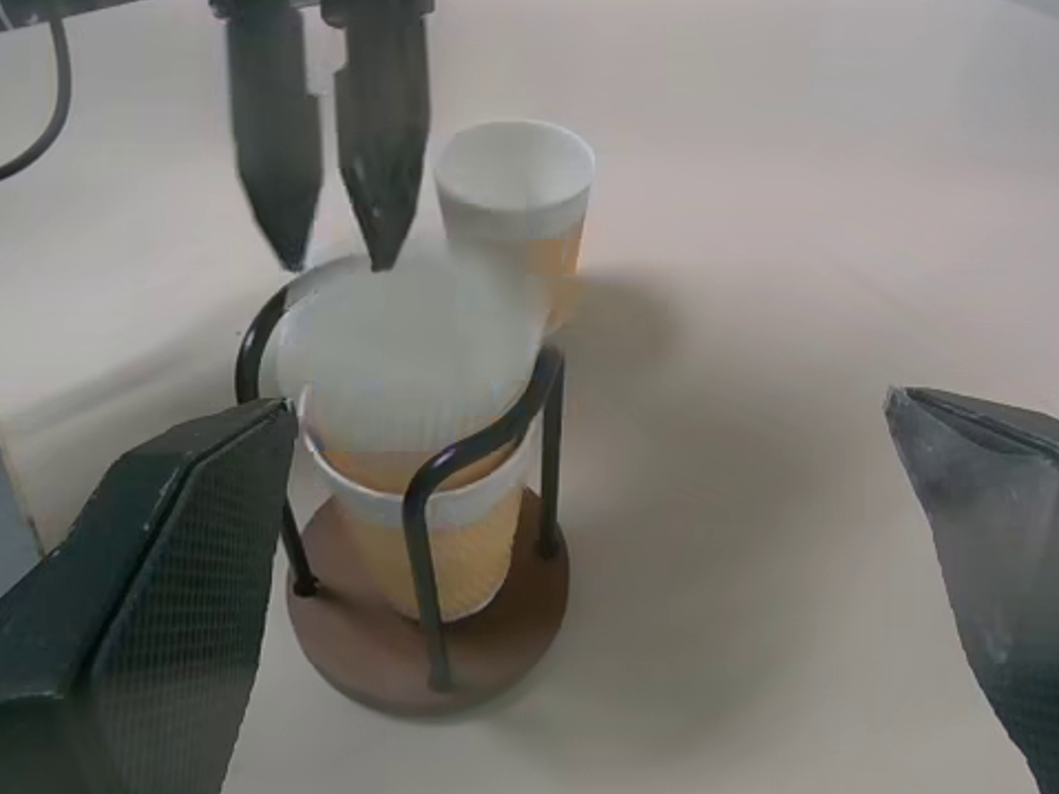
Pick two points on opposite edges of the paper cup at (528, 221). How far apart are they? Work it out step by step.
Actual size ≈ 6.3 cm
Edges: (442, 209), (582, 230)
Size in pixels = √((582 - 442)² + (230 - 209)²) = 142 px
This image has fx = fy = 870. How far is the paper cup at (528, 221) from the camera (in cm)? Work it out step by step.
Depth = focal length × actual size / size in pixels = 870 × 6.3 / 142 = 38.6 cm
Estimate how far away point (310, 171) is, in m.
0.245
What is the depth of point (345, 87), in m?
0.219
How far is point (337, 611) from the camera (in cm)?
29.4
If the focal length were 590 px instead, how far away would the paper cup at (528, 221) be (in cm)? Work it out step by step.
Depth = focal length × actual size / size in pixels = 590 × 6.3 / 142 = 26.2 cm
